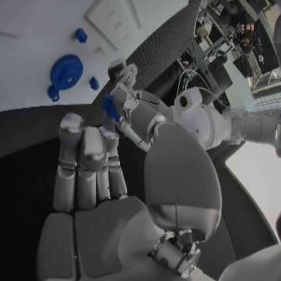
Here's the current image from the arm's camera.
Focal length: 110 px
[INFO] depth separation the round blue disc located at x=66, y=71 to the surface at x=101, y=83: 0.136 m
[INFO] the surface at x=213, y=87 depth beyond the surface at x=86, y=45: 0.783 m
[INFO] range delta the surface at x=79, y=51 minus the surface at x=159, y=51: -0.199 m
